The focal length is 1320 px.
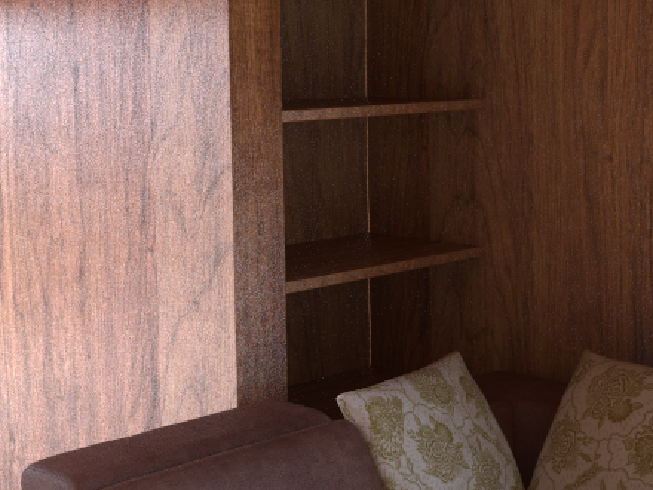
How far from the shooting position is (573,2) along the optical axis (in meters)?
3.11

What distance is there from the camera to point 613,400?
9.11 feet

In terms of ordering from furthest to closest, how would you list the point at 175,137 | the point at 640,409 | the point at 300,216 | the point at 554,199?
the point at 300,216, the point at 554,199, the point at 175,137, the point at 640,409

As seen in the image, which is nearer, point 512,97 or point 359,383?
point 512,97

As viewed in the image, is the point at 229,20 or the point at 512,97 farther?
the point at 512,97

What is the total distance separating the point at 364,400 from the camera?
2688mm

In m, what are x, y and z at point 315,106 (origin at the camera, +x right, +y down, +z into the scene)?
(-0.03, -0.33, 3.08)

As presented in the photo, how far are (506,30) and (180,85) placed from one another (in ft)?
2.90

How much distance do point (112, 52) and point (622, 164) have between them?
3.99ft

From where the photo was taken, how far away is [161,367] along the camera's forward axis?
3.03 meters

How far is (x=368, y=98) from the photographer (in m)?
3.48

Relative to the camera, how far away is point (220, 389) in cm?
289

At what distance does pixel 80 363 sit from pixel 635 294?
136cm

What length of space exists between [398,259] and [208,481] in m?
1.00

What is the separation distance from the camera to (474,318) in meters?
3.45

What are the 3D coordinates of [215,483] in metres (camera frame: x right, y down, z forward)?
(-0.20, 0.42, 2.38)

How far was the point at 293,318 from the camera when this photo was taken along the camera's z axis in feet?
11.5

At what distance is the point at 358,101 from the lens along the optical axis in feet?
10.8

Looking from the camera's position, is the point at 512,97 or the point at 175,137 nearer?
the point at 175,137

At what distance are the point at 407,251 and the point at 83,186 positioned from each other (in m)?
0.82

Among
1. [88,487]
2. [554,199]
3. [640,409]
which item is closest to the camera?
[88,487]

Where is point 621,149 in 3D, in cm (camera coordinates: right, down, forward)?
(69, -22, 306)

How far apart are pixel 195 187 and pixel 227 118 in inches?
7.7
